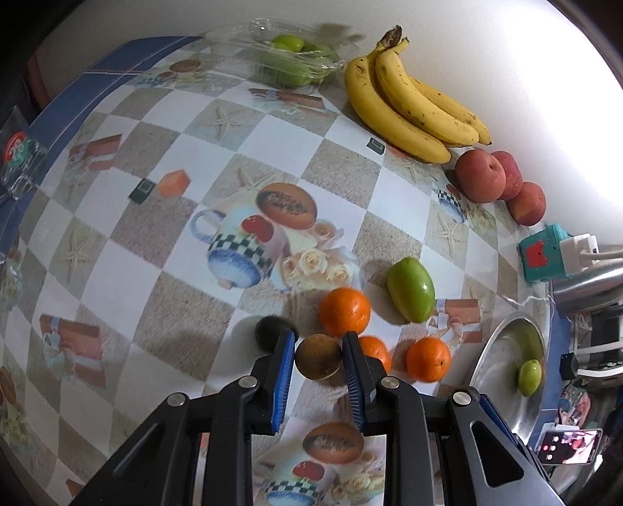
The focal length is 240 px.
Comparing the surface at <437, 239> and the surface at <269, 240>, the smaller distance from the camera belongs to the surface at <269, 240>.
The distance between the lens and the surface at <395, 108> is 21.4 cm.
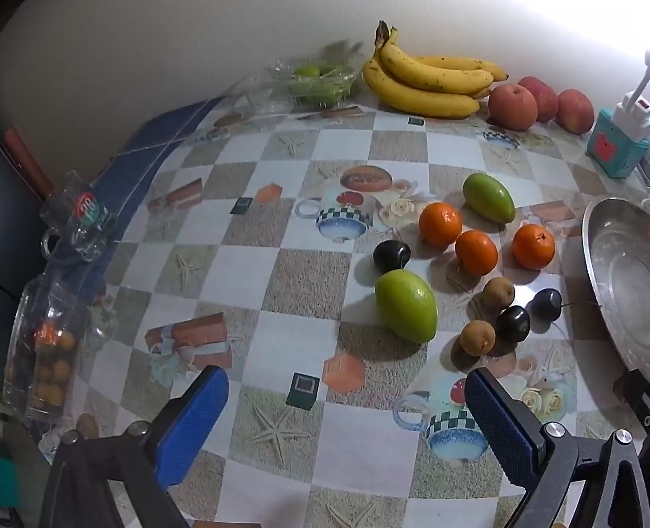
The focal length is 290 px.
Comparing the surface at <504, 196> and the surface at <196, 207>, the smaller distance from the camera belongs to the surface at <504, 196>.
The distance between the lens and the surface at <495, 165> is 26.8 cm.
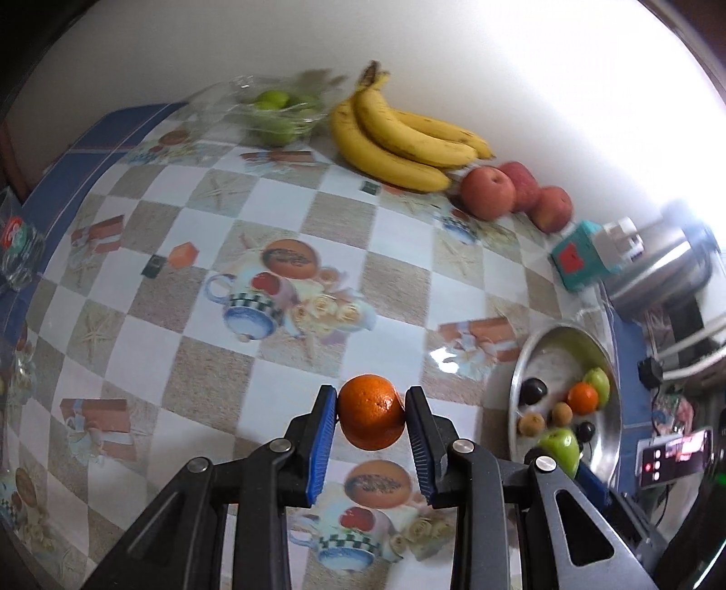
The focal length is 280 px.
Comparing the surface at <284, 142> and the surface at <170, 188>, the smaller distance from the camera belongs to the surface at <170, 188>.
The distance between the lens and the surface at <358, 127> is 27.1 cm.
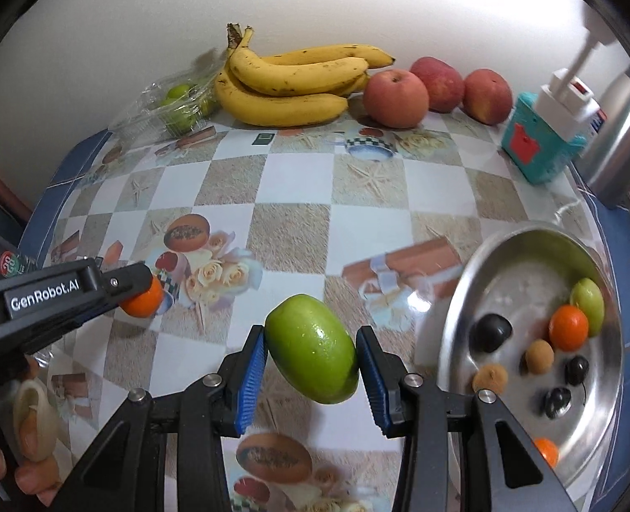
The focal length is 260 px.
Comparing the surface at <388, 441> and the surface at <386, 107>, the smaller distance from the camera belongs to the surface at <388, 441>.
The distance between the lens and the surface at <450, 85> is 22.3 cm.
